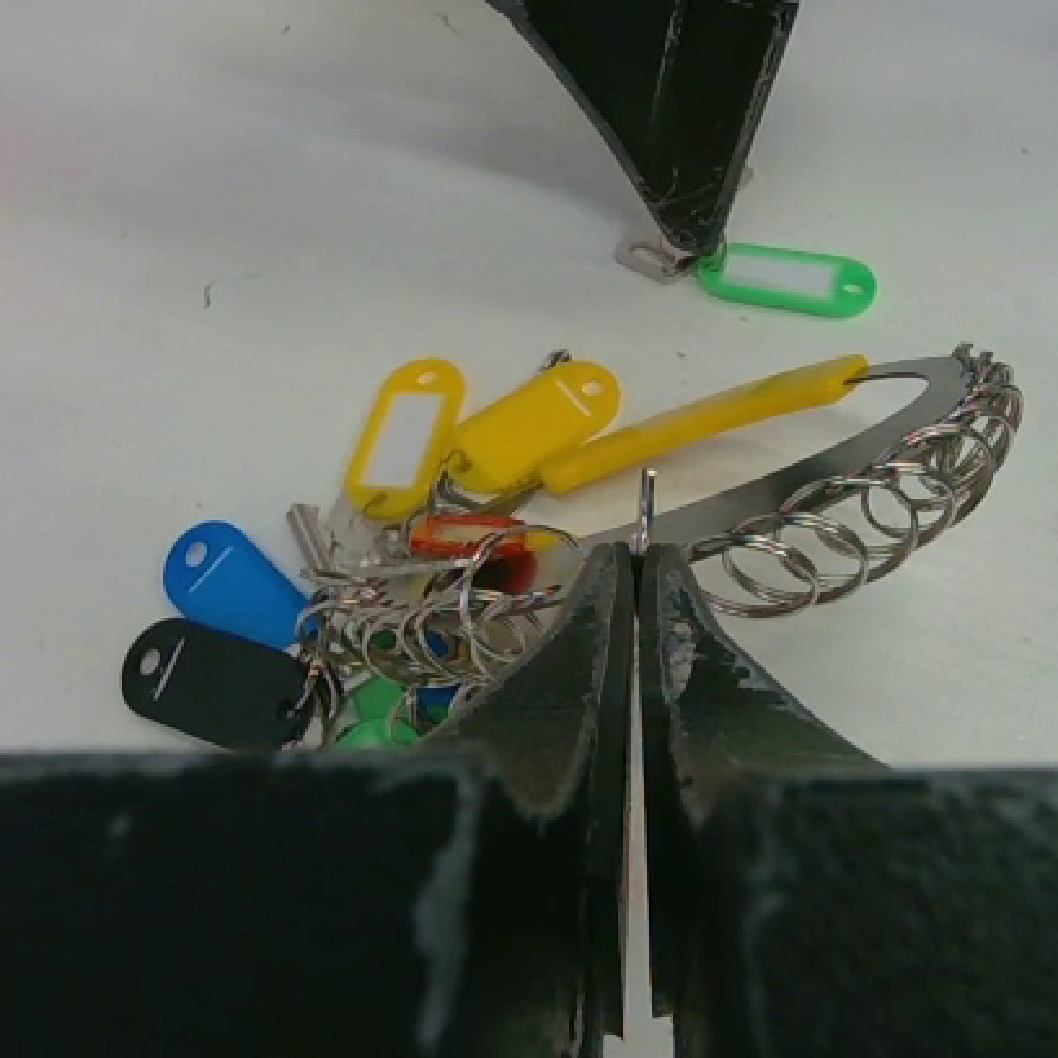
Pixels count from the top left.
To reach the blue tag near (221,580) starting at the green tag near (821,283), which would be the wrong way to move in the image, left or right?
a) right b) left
a) right
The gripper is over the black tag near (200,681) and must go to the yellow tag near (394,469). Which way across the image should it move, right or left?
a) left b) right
b) right
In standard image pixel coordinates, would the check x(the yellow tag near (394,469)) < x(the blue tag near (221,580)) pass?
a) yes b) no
b) no
